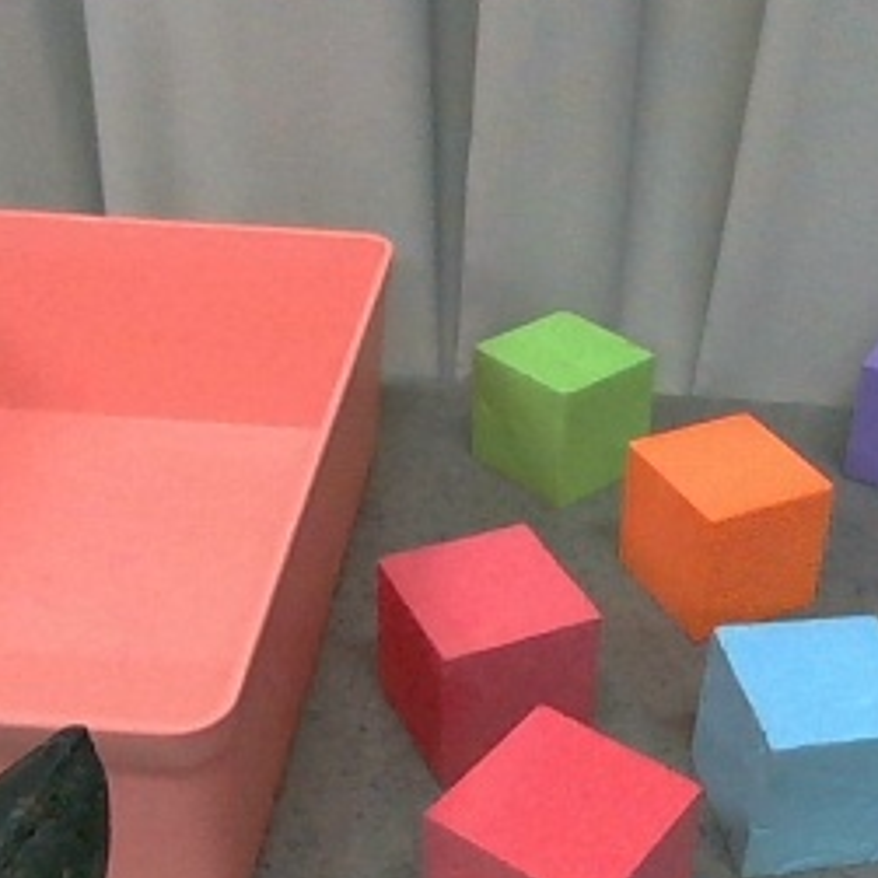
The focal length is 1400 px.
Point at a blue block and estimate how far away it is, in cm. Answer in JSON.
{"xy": [823, 743], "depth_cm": 42.9}
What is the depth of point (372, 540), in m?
0.612
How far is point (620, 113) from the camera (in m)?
0.658
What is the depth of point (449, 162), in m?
0.690
